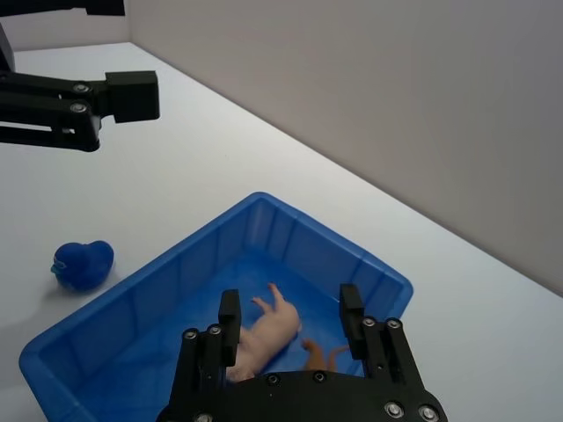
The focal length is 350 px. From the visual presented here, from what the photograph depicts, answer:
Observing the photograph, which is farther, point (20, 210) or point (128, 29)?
point (128, 29)

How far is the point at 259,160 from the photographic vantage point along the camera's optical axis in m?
0.523

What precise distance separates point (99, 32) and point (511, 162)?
78.3 centimetres

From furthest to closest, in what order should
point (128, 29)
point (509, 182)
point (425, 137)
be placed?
point (128, 29)
point (425, 137)
point (509, 182)

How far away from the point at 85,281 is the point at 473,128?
0.462 metres

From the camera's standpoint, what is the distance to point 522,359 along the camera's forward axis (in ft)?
1.159

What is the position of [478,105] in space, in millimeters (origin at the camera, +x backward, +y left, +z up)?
(-413, -240, 128)

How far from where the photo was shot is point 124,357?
275mm

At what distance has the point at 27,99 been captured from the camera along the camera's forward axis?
0.386 feet

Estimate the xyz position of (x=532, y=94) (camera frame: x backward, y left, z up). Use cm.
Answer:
(-37.6, -27.9, 12.8)

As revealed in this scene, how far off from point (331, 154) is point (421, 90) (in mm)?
170

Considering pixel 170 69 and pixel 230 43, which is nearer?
pixel 230 43

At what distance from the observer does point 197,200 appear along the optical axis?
438 millimetres

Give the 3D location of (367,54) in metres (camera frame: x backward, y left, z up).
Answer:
(-0.472, -0.121, 0.216)

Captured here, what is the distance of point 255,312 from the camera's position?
32.7 cm

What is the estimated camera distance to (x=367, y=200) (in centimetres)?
50.3

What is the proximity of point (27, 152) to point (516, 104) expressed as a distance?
59.8cm

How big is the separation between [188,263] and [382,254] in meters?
0.245

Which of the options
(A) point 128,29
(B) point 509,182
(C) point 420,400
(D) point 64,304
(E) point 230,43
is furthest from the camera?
(A) point 128,29

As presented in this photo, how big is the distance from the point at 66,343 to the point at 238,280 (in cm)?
16.2

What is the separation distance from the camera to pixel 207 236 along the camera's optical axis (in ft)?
0.986

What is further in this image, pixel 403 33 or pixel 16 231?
pixel 403 33

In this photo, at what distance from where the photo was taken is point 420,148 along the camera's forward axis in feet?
1.569
